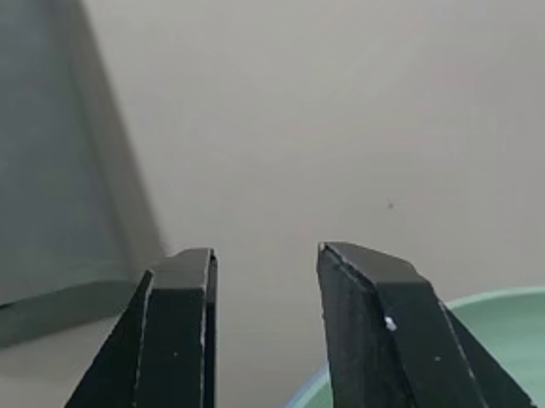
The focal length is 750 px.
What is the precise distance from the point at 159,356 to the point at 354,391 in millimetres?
27

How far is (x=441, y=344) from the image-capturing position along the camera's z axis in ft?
0.23

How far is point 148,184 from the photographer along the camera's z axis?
0.21 metres

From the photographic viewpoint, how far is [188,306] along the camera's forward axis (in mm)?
74

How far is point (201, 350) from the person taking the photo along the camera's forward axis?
0.07 meters

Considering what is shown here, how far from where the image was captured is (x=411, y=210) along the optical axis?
0.697 feet

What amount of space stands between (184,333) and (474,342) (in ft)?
0.09

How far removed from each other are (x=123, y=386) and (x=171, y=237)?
13.9cm

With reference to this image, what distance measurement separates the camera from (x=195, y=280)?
82mm

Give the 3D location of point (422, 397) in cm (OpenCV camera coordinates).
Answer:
(1.3, 1.6, 6.4)

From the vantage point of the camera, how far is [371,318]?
3.07 inches

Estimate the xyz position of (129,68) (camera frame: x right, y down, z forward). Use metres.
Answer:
(-0.046, -0.044, 0.235)

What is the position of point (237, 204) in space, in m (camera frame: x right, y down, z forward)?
(-0.010, 0.000, 0.208)

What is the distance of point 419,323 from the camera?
73 millimetres

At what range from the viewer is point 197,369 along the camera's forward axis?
2.55 inches
